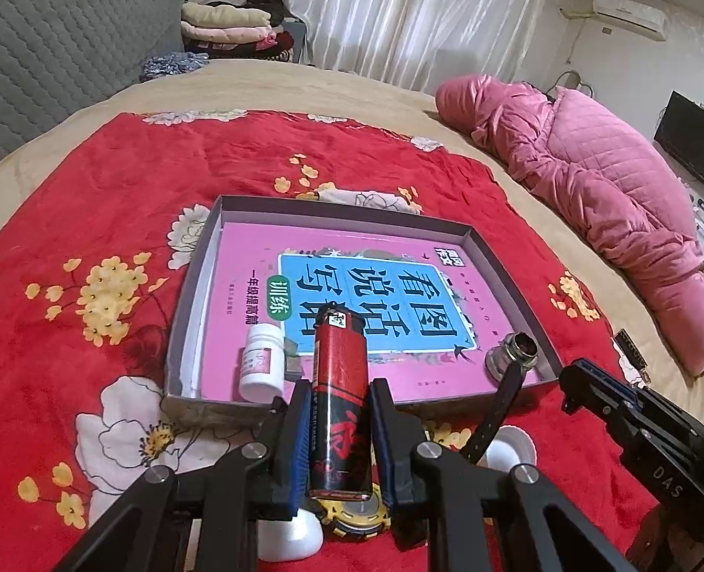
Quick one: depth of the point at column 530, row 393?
The depth is 22.2 cm.
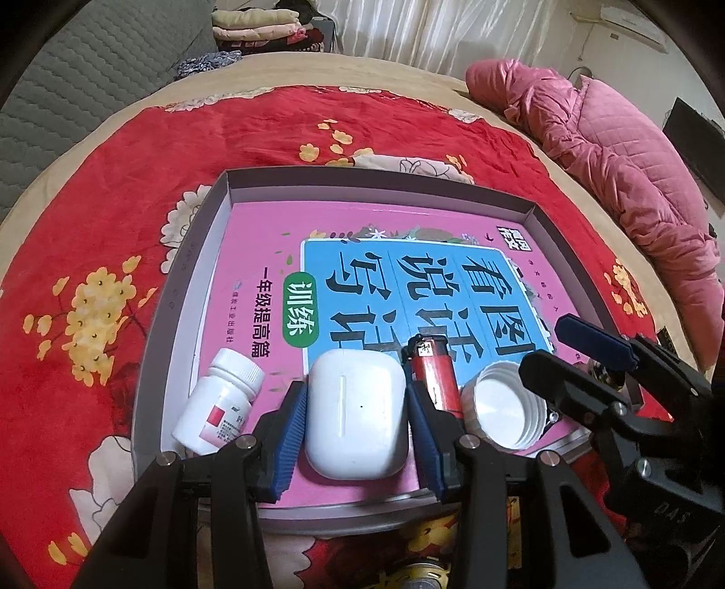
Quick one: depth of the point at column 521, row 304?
The depth is 18.6 cm.
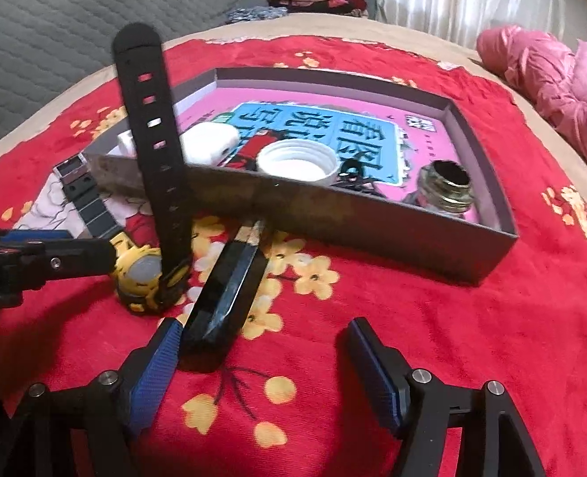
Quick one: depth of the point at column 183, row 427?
The depth is 8.3 cm.
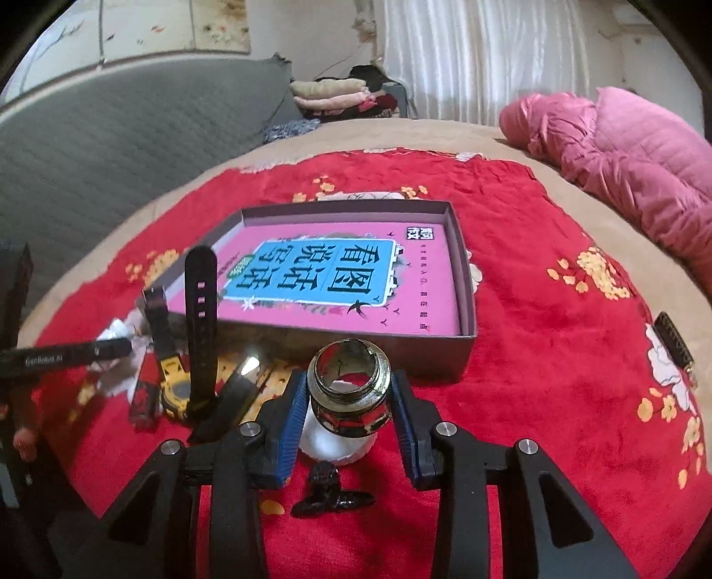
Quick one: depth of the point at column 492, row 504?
The depth is 9.4 cm.
